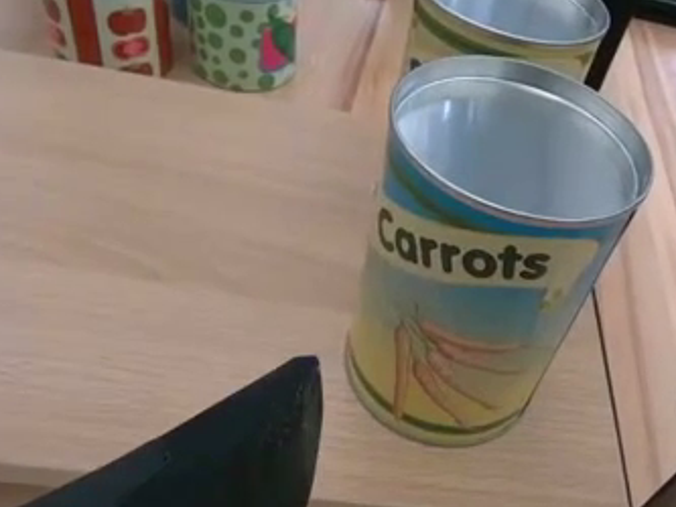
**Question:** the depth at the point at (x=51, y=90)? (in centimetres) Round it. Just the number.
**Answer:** 32

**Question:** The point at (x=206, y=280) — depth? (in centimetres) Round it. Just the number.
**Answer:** 25

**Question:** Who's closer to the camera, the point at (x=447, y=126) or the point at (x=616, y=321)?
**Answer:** point at (x=447, y=126)

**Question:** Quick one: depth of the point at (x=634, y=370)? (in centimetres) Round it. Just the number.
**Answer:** 29

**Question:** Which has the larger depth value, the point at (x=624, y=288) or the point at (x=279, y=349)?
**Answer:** point at (x=624, y=288)

